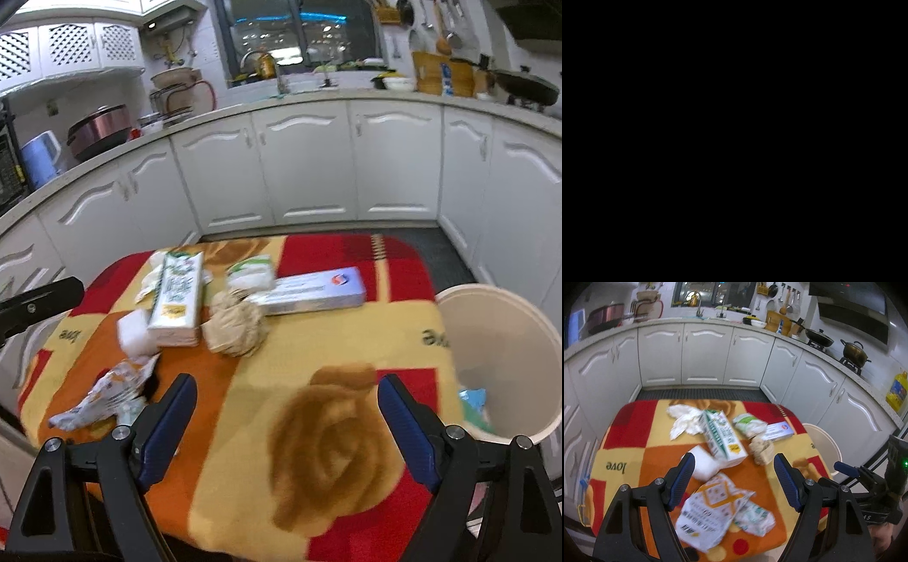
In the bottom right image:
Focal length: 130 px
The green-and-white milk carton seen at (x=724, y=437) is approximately 57 millimeters in width.
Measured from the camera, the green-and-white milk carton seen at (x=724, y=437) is 238 millimeters away.
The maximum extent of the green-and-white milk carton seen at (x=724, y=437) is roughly 123 millimeters.
